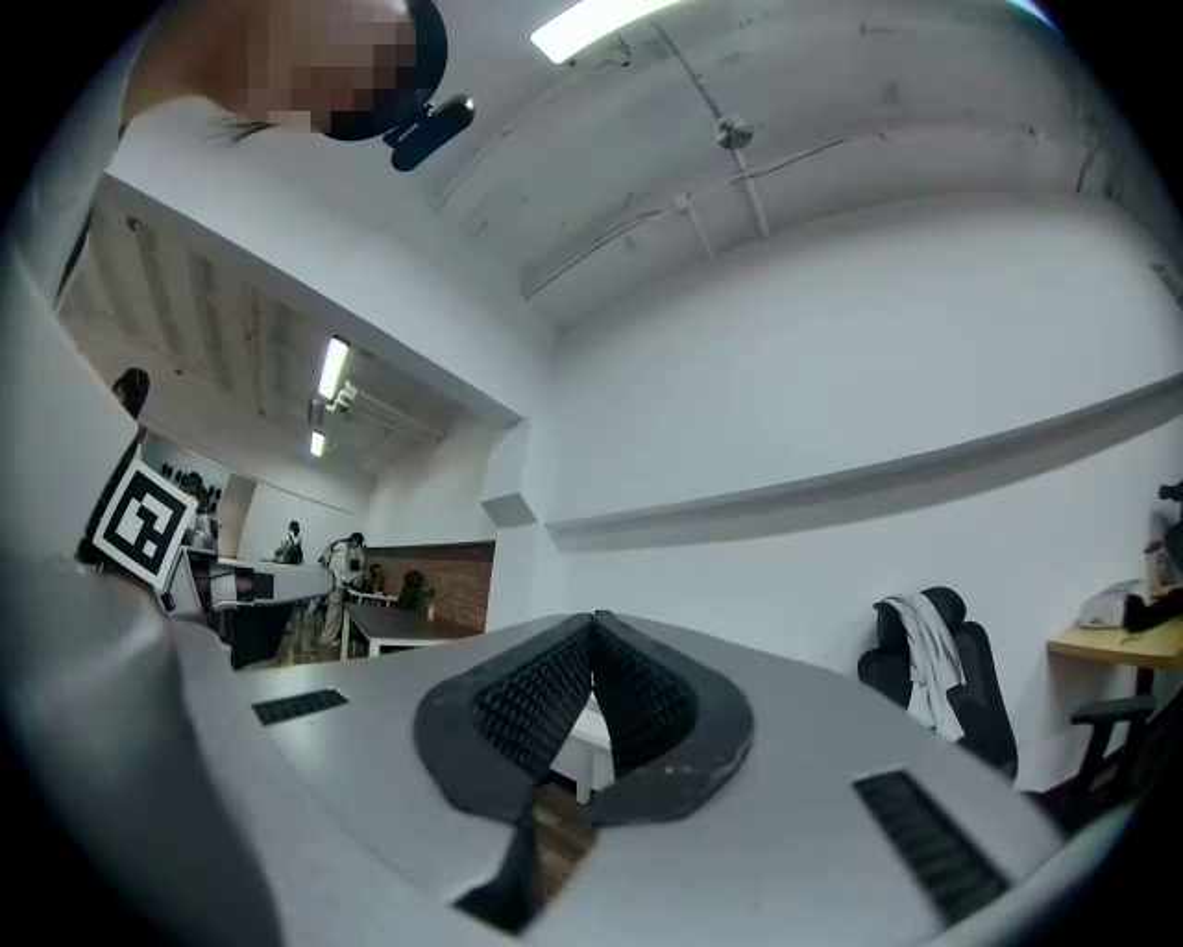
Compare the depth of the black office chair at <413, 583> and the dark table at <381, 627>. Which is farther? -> the black office chair
